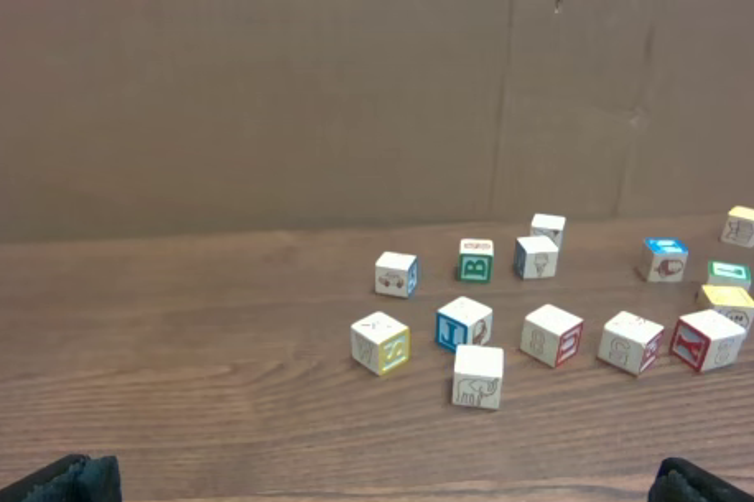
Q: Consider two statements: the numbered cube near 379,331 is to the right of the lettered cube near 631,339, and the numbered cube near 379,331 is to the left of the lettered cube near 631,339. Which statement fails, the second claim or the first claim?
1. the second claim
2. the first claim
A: 2
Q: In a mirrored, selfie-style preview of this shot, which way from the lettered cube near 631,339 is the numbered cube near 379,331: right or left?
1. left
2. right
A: 2
